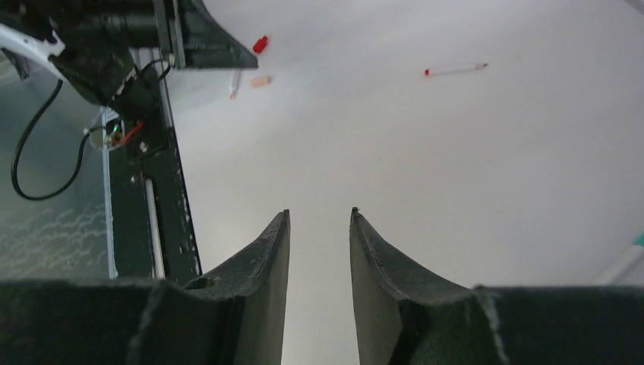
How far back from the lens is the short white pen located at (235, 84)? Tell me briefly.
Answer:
Maybe 0.553 metres.
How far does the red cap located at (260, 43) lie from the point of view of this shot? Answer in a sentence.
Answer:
It's roughly 0.575 metres from the lens.
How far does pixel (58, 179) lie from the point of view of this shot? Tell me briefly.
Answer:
0.547 metres or so.
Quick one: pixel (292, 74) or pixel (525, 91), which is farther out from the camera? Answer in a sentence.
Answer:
Pixel (292, 74) lies farther out.
